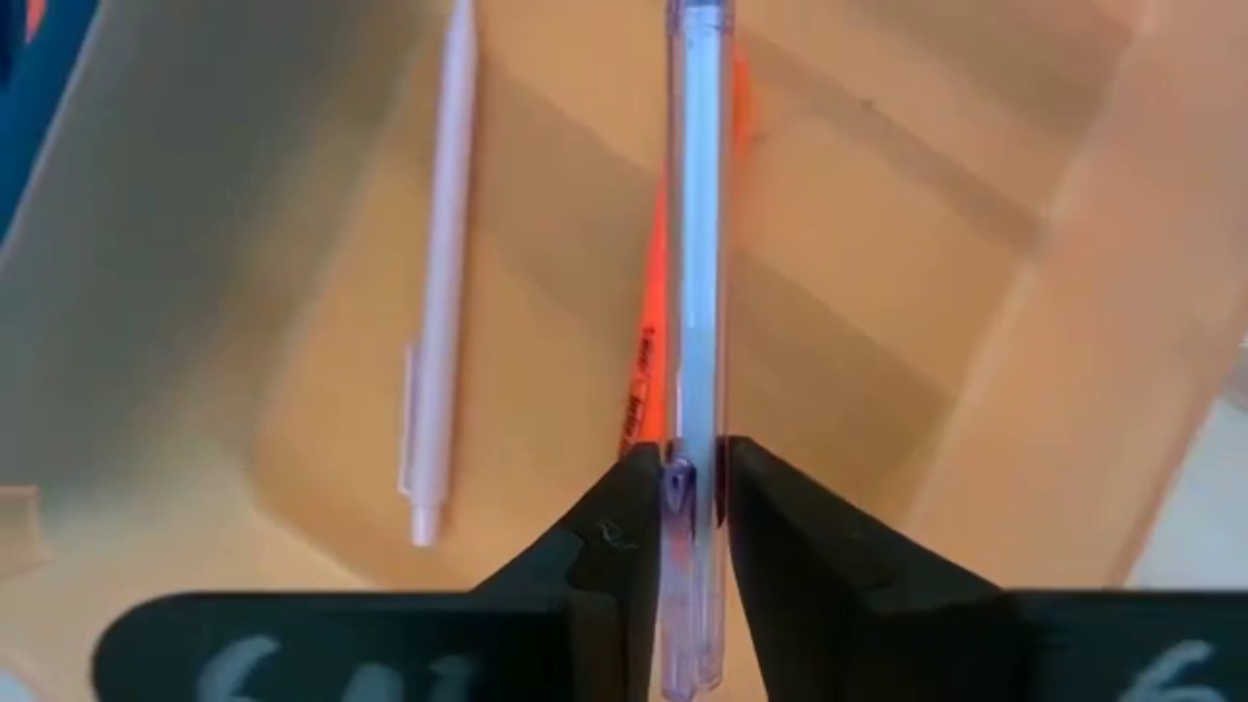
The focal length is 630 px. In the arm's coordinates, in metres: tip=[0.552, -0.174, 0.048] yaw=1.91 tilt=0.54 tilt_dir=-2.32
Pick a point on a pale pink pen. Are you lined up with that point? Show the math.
Pale pink pen: at (437, 293)
Spot straight below the gripper: (688, 466)
Gap right in the picture ≈ -0.071 m
Gap up in the picture ≈ 0.041 m
Picture right, in the arm's axes = (cos(yaw), sin(yaw)) = (cos(1.91), sin(1.91)) = (-0.333, 0.943)
Picture up, in the arm's axes = (-sin(yaw), cos(yaw)) = (-0.943, -0.333)
Move = gap right × picture right + gap up × picture up = -0.071 × (-0.333, 0.943) + 0.041 × (-0.943, -0.333) = (-0.015, -0.081) m
Goal = tip + move = (0.552, -0.174) + (-0.015, -0.081) = (0.537, -0.255) m
Distance to move = √((-0.015)² + (-0.081)²) = 0.082 m
Lined up (within 0.02 m)? 0.082 ≥ 0.02, so no
